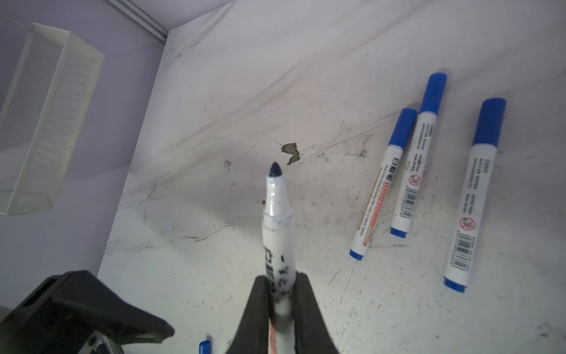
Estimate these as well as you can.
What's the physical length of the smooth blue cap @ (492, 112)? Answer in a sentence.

The maximum extent of the smooth blue cap @ (492, 112) is roughly 1.3 inches.

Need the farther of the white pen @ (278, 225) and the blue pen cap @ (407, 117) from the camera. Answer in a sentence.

Between the white pen @ (278, 225) and the blue pen cap @ (407, 117), the greater distance from the camera belongs to the blue pen cap.

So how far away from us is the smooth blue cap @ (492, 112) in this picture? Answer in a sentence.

The distance between the lens and the smooth blue cap @ (492, 112) is 5.9 inches.

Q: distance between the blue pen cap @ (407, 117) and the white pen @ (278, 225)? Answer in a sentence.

The segment joining the blue pen cap @ (407, 117) and the white pen @ (278, 225) has a length of 6.8 inches.

